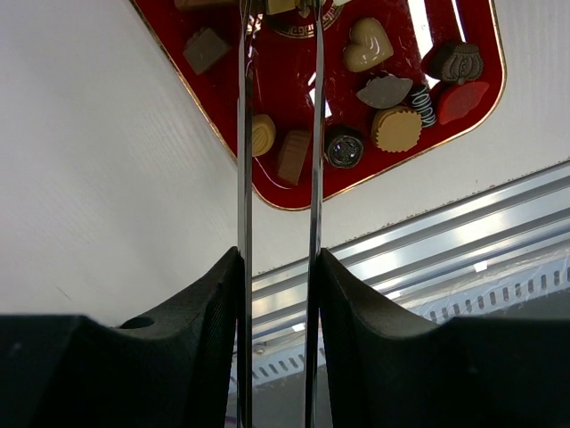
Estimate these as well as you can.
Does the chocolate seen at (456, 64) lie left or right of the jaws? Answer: right
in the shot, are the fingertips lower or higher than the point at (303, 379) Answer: higher
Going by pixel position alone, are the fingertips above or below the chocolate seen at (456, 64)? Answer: below
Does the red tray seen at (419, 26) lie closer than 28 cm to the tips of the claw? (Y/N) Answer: Y
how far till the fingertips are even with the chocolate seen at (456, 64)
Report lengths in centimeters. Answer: 11.2
